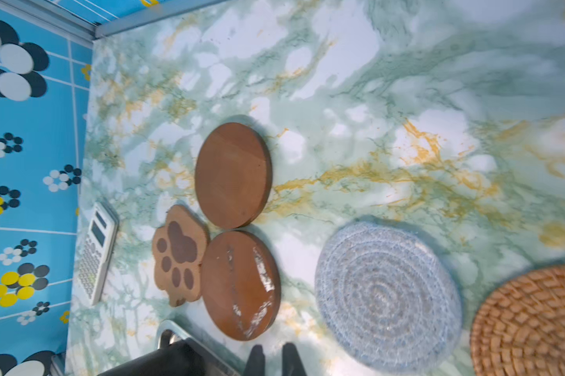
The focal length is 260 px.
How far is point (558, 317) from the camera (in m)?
0.14
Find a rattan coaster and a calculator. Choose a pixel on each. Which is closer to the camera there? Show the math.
Rattan coaster: at (548, 328), depth ≈ 14.8 cm
Calculator: at (103, 224), depth ≈ 46.0 cm
Depths: 14.8 < 46.0
Closer to the camera: rattan coaster
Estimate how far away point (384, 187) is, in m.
0.20
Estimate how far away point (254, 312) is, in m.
0.26
